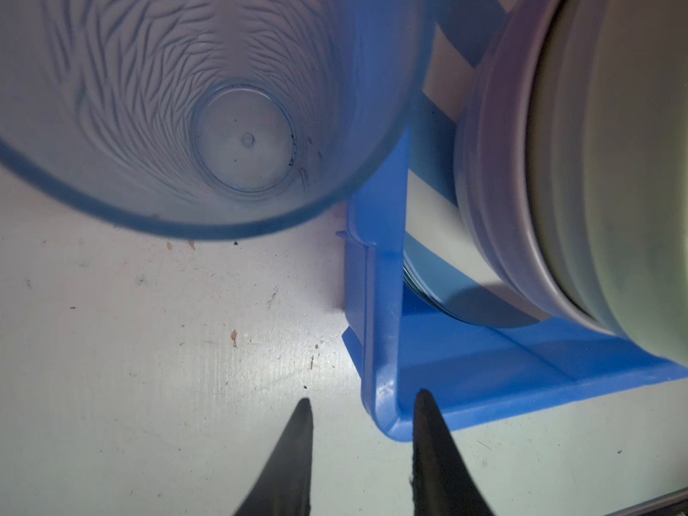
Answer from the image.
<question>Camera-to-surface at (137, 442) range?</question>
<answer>~0.187 m</answer>
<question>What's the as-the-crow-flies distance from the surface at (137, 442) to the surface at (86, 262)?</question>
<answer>~0.111 m</answer>
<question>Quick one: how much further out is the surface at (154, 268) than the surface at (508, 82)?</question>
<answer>~0.076 m</answer>
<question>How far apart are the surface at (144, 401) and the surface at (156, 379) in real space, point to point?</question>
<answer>~0.015 m</answer>
